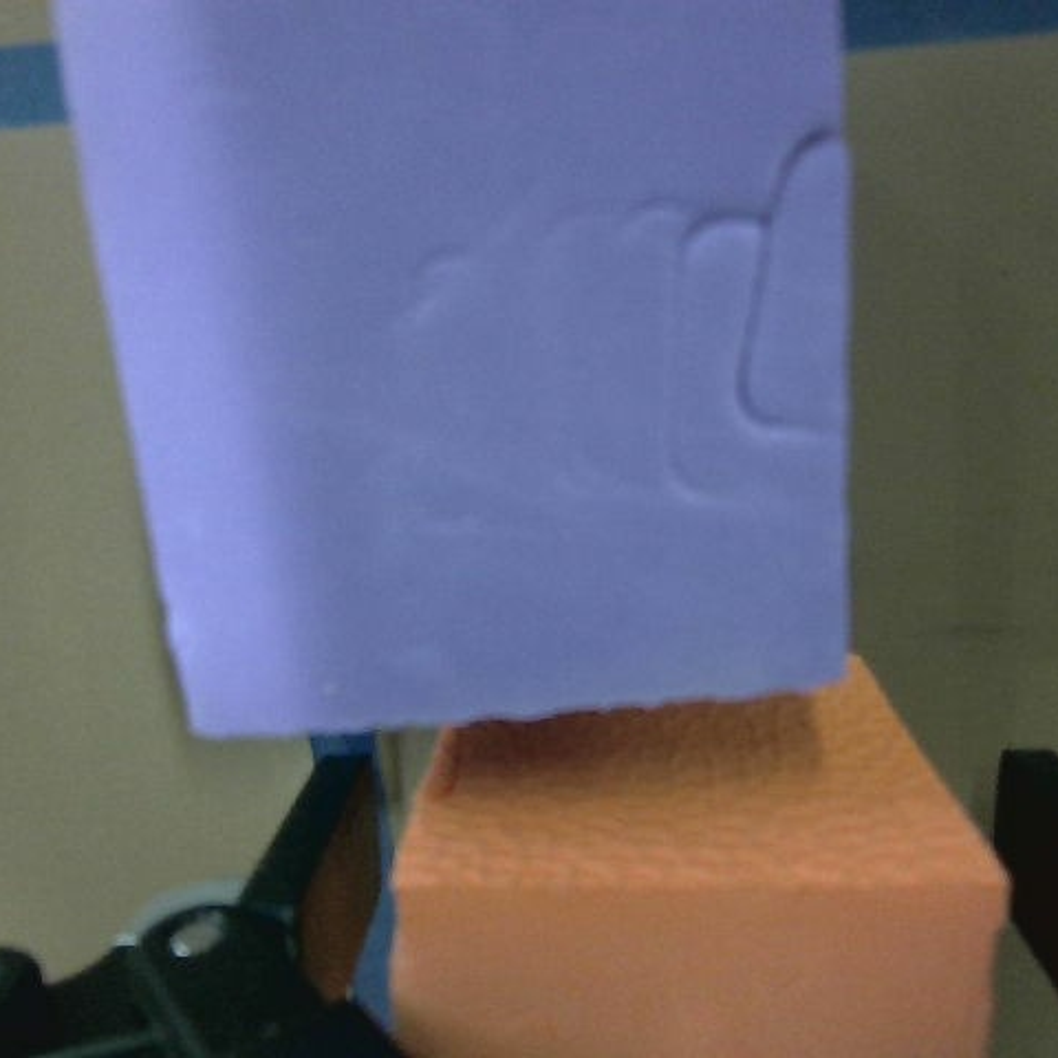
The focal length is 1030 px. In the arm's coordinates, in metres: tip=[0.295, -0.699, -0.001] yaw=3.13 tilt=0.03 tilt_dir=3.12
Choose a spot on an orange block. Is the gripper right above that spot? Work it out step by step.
Orange block: at (693, 880)
Where the gripper would land: (685, 776)
Error right in the image ≈ -0.004 m
Error up in the image ≈ 0.018 m (as if seen from straight overhead; perspective puts the point's pixel below the landing spot)
Image right, in the arm's axes = (cos(yaw), sin(yaw)) = (cos(3.13), sin(3.13)) = (-1.000, 0.012)
Image up, in the arm's axes = (-sin(yaw), cos(yaw)) = (-0.012, -1.000)
Move = error right × image right + error up × image up = -0.004 × (-1.000, 0.012) + 0.018 × (-0.012, -1.000) = (0.004, -0.018) m
Goal = tip + move = (0.295, -0.699) + (0.004, -0.018) = (0.299, -0.717) m
Length of the move = √(0.004² + (-0.018)²) = 0.018 m
Lined up (within 0.02 m)? 0.018 < 0.02, so yes
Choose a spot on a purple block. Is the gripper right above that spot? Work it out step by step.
Purple block: at (483, 353)
Where the gripper would land: (685, 776)
Error right in the image ≈ -0.021 m
Error up in the image ≈ 0.068 m
Image right, in the arm's axes = (cos(yaw), sin(yaw)) = (cos(3.13), sin(3.13)) = (-1.000, 0.012)
Image up, in the arm's axes = (-sin(yaw), cos(yaw)) = (-0.012, -1.000)
Move = error right × image right + error up × image up = -0.021 × (-1.000, 0.012) + 0.068 × (-0.012, -1.000) = (0.020, -0.068) m
Goal = tip + move = (0.295, -0.699) + (0.020, -0.068) = (0.315, -0.767) m
Length of the move = √(0.020² + (-0.068)²) = 0.071 m
Lined up (within 0.02 m)? 0.071 ≥ 0.02, so no
